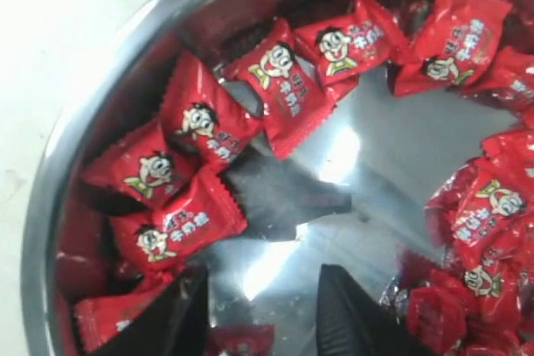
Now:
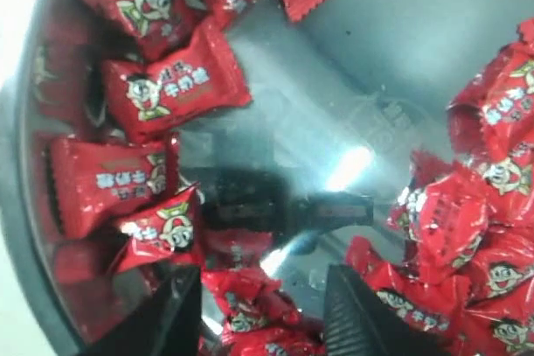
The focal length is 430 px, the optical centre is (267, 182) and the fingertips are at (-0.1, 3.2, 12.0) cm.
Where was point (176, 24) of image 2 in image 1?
[177, 181]
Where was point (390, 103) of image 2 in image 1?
[374, 215]
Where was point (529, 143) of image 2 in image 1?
[497, 248]
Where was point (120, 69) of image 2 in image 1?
[129, 223]
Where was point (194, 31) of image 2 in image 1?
[193, 179]
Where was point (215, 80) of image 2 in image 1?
[214, 218]
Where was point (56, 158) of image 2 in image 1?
[81, 318]
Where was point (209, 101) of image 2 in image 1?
[210, 236]
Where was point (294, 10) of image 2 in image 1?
[280, 152]
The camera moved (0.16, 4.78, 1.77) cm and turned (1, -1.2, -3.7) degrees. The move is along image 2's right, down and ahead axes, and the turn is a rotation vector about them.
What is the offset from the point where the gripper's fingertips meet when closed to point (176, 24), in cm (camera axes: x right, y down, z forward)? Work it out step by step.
Same point in image 1: (177, 181)
Lens distortion: small
Corrected for the turn = (177, 181) rotated by (-1, 1.2, 3.7) degrees = (186, 183)
Shift in y = 183 - 24 = 159 px
Pixels from centre = 183 - 182 = 1 px
Depth = (focal length × move down - pixels from centre × move ahead) / shift = (430 × 4.78 - 1 × 1.77) / 159 = (2055.4 - 1.77) / 159 = 2053.63 / 159 = 12.9 cm
Right of the camera = (x - centre x) × depth / focal length = (176 - 267) × 12.9 / 430 = -2.7 cm
Down from the camera = (y - centre y) × depth / focal length = (24 - 182) × 12.9 / 430 = -4.7 cm
From the fingertips = (right, down, depth) - fingertips = (-2.7, -4.7, 12.9) - (-0.1, 3.2, 12.0) = (-2.6, -7.9, 0.9) cm
If I closed now, would that point be between the fingertips? no
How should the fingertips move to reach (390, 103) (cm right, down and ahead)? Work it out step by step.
Same point in image 1: (374, 215)
Lens distortion: small
Corrected for the turn = (374, 215) rotated by (-1, 1.2, 3.7) degrees = (381, 230)
Shift in y = 230 - 103 = 127 px
Pixels from centre = 230 - 182 = 48 px
Depth = (focal length × move down - pixels from centre × move ahead) / shift = (430 × 4.78 - 48 × 1.77) / 127 = (2055.4 - 84.96) / 127 = 1970.44 / 127 = 15.5 cm
Right of the camera = (x - centre x) × depth / focal length = (390 - 267) × 15.5 / 430 = 4.4 cm
Down from the camera = (y - centre y) × depth / focal length = (103 - 182) × 15.5 / 430 = -2.8 cm
From the fingertips = (right, down, depth) - fingertips = (4.4, -2.8, 15.5) - (-0.1, 3.2, 12.0) = (4.5, -6.0, 3.5) cm
If I closed now, would that point be between the fingertips? no
